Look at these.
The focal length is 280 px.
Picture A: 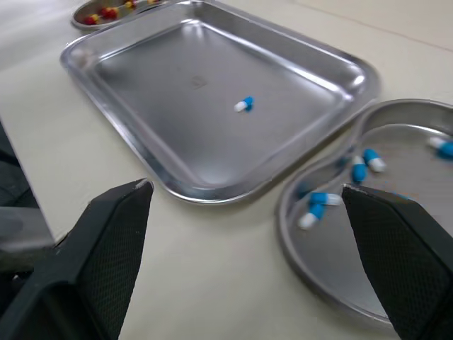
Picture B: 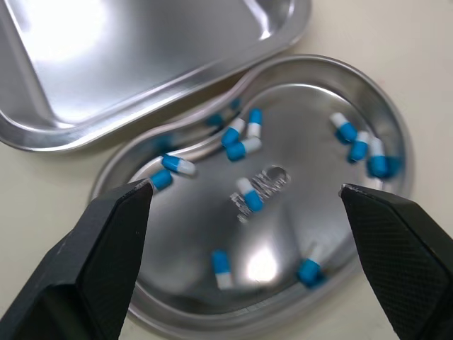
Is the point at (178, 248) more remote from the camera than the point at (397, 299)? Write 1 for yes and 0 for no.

1

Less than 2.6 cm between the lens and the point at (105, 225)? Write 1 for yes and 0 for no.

0

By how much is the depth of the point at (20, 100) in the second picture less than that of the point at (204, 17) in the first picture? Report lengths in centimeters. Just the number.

20.7

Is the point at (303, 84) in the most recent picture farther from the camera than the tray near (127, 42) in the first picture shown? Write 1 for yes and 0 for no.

0

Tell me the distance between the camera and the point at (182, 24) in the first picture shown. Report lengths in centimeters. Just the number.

38.2

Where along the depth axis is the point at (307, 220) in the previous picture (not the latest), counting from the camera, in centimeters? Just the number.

17.2

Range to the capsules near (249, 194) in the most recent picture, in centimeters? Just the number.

15.8

